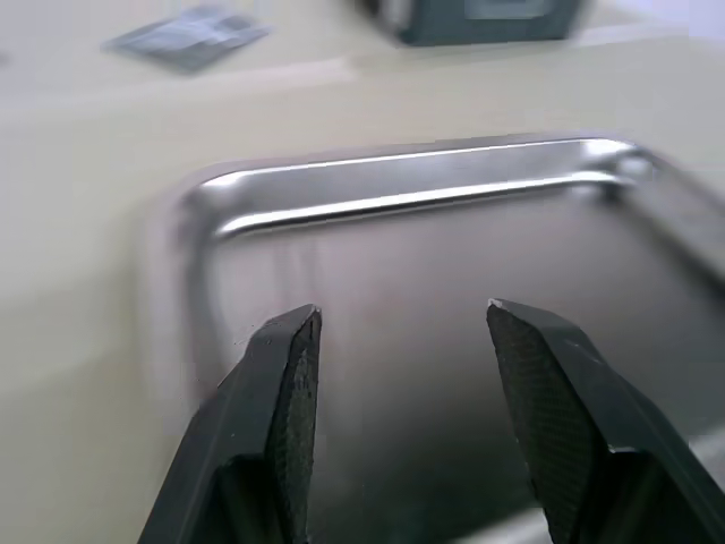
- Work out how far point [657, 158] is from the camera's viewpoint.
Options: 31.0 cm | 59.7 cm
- 31.0 cm
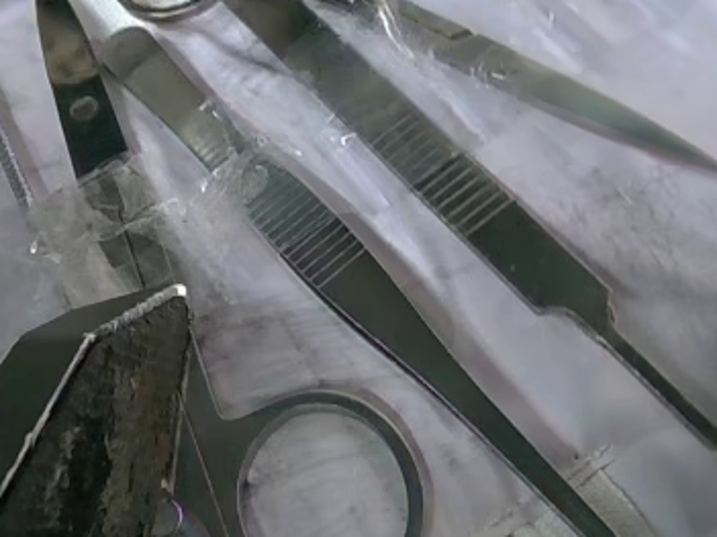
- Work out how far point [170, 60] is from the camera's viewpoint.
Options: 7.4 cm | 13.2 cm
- 13.2 cm
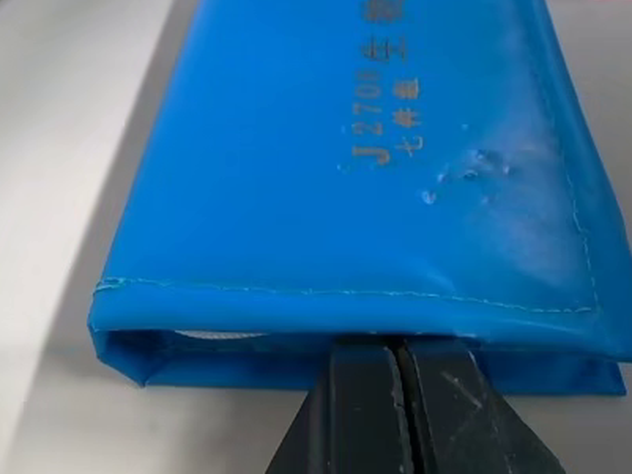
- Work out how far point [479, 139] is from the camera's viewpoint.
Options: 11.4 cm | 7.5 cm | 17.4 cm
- 11.4 cm
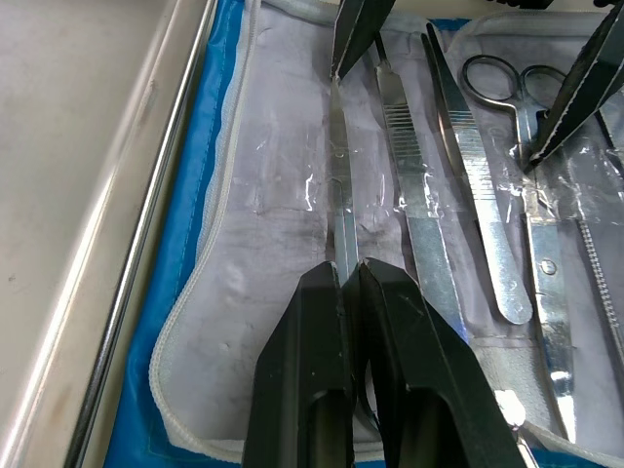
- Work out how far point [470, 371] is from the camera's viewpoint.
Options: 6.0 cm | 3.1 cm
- 6.0 cm
